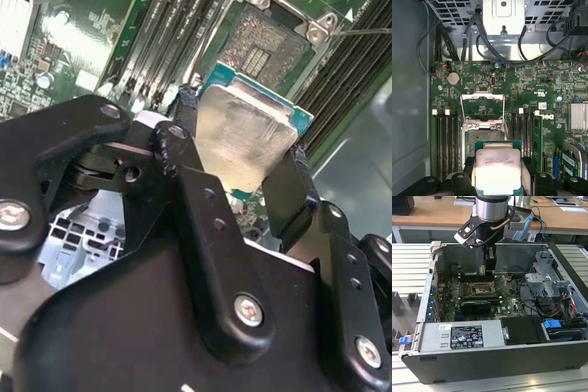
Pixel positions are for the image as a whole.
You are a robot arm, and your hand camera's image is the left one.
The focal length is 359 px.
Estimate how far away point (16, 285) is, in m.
0.061
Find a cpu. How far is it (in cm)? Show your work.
Pixel: (248, 126)
Opposite edges: (198, 107), (279, 158)
Span in pixels = sqrt((279 - 198)^2 + (158 - 107)^2) = 96 px
True span: about 4.0 cm
Distance from the camera = focal length * true span / span in pixels = 359 * 4.0 / 96 = 15.0 cm
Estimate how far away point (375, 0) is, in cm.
22.2
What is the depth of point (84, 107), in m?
0.100
